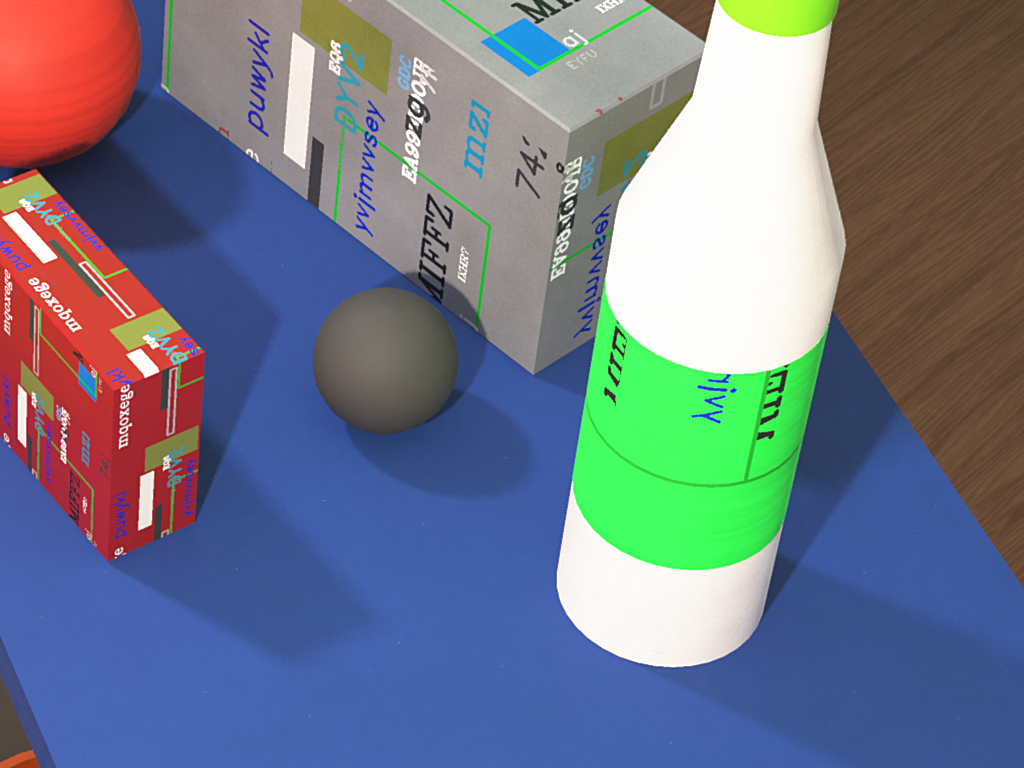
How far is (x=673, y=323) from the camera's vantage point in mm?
909

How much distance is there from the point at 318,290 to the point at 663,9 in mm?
1929

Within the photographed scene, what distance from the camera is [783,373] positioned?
923 mm

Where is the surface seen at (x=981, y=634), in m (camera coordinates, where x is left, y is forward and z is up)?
(-0.134, 1.018, -0.072)

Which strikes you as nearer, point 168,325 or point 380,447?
point 168,325

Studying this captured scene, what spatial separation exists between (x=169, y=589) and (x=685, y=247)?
0.20 metres

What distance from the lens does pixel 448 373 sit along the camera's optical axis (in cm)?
103.2

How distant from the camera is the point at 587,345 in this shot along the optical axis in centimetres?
108.7

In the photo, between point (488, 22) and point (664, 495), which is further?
point (488, 22)

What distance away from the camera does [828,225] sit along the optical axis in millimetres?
906

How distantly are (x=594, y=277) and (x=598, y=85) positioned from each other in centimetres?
7.0

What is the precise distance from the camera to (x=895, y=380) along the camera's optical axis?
2695mm

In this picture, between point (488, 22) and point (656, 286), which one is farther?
point (488, 22)

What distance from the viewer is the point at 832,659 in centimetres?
100.5

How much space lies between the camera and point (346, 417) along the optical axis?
103.4 centimetres

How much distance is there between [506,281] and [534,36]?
76mm

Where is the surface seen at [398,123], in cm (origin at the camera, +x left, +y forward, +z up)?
(3.4, 106.5, 7.8)

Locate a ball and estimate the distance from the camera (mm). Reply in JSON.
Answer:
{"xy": [385, 360], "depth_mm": 1020}
